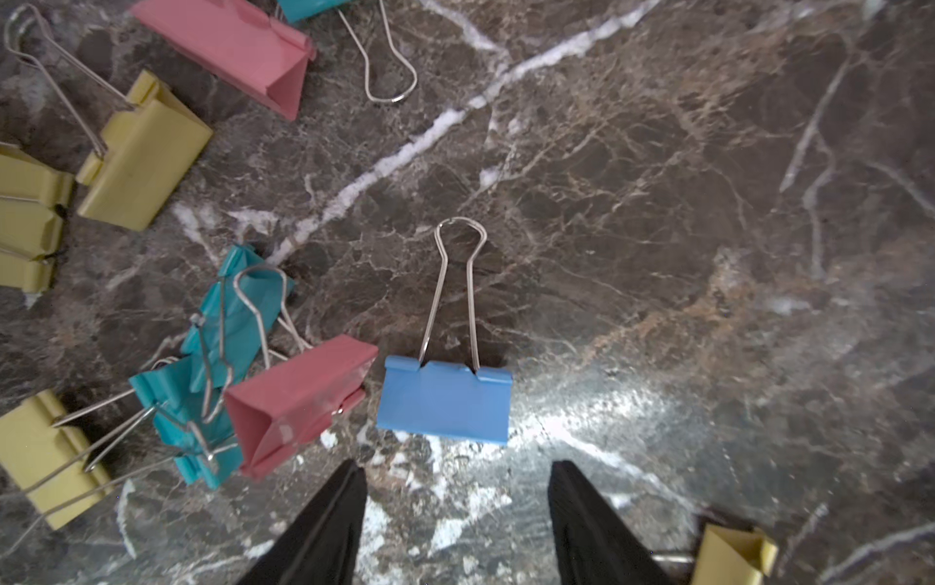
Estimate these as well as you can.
To make the pink clip near (298, 406) bump the blue binder clip near (445, 400) by a sideways shove, should the shove go leftward or rightward, as the camera sees it? Rightward.
Say the pink clip near (298, 406) is blown rightward. Does it drift toward the edge or the middle of the image? The middle.
